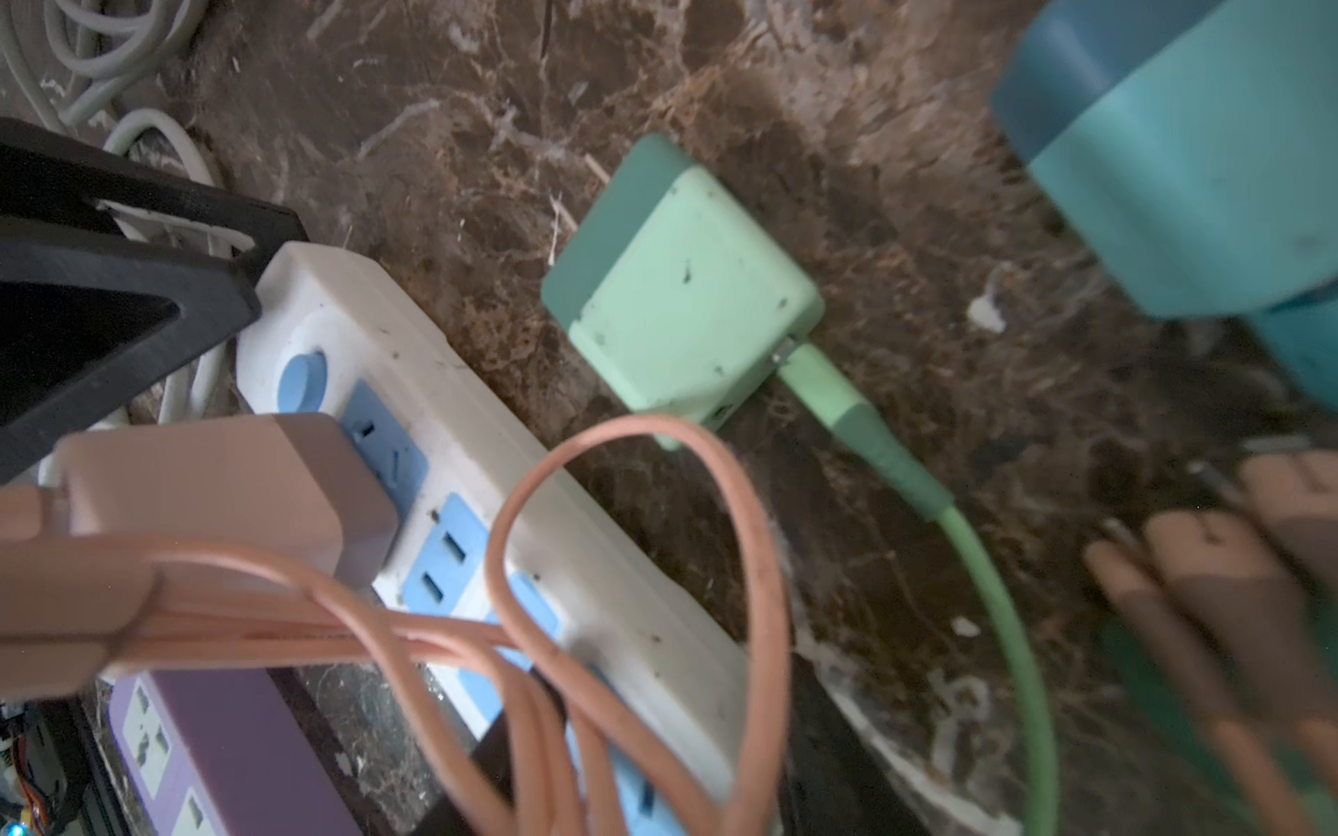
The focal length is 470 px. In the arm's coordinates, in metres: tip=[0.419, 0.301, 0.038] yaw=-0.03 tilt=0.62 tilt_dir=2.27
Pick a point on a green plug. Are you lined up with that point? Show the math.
Green plug: at (688, 304)
Spot straight below the gripper: (663, 681)
Gap right in the image ≈ 0.007 m
Gap up in the image ≈ 0.069 m
Image right, in the arm's axes = (cos(yaw), sin(yaw)) = (cos(-0.03), sin(-0.03)) = (1.000, -0.030)
Image up, in the arm's axes = (-sin(yaw), cos(yaw)) = (0.030, 1.000)
Move = gap right × image right + gap up × image up = 0.007 × (1.000, -0.030) + 0.069 × (0.030, 1.000) = (0.009, 0.069) m
Target = tip + move = (0.419, 0.301) + (0.009, 0.069) = (0.428, 0.370) m
Distance to move = √(0.009² + 0.069²) = 0.070 m
Lined up (within 0.02 m)? 0.070 ≥ 0.02, so no
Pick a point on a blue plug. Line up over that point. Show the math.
Blue plug: at (1187, 159)
Spot straight below the gripper: (663, 681)
Gap right in the image ≈ 0.074 m
Gap up in the image ≈ 0.080 m
Image right, in the arm's axes = (cos(yaw), sin(yaw)) = (cos(-0.03), sin(-0.03)) = (1.000, -0.030)
Image up, in the arm's axes = (-sin(yaw), cos(yaw)) = (0.030, 1.000)
Move = gap right × image right + gap up × image up = 0.074 × (1.000, -0.030) + 0.080 × (0.030, 1.000) = (0.076, 0.078) m
Target = tip + move = (0.419, 0.301) + (0.076, 0.078) = (0.495, 0.379) m
Distance to move = √(0.076² + 0.078²) = 0.109 m
Lined up to begin with (within 0.02 m)? 0.109 ≥ 0.02, so no
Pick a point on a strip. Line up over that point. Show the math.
Strip: at (448, 384)
Spot straight below the gripper: (663, 681)
Gap right in the image ≈ -0.066 m
Gap up in the image ≈ 0.058 m
Image right, in the arm's axes = (cos(yaw), sin(yaw)) = (cos(-0.03), sin(-0.03)) = (1.000, -0.030)
Image up, in the arm's axes = (-sin(yaw), cos(yaw)) = (0.030, 1.000)
Move = gap right × image right + gap up × image up = -0.066 × (1.000, -0.030) + 0.058 × (0.030, 1.000) = (-0.064, 0.060) m
Target = tip + move = (0.419, 0.301) + (-0.064, 0.060) = (0.355, 0.361) m
Distance to move = √((-0.064)² + 0.060²) = 0.088 m
Lined up to begin with (within 0.02 m)? 0.088 ≥ 0.02, so no
